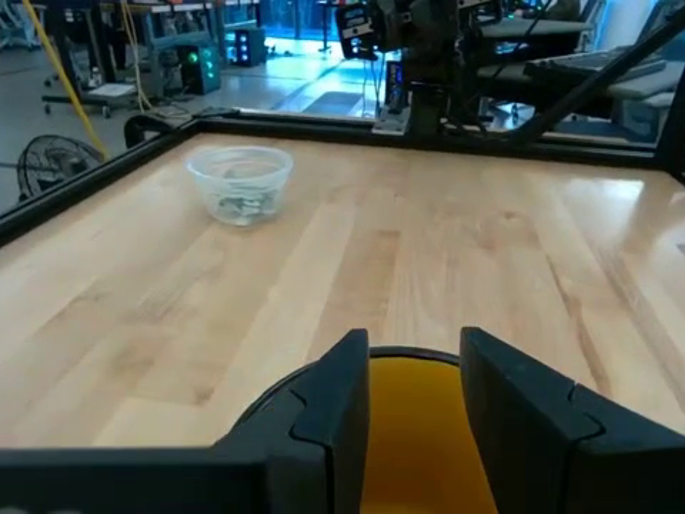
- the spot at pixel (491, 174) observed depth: 24.4 inches
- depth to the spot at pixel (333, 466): 2.4 inches
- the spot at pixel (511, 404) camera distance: 2.9 inches
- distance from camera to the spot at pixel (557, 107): 25.9 inches
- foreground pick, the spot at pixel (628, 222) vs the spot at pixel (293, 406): the spot at pixel (293, 406)
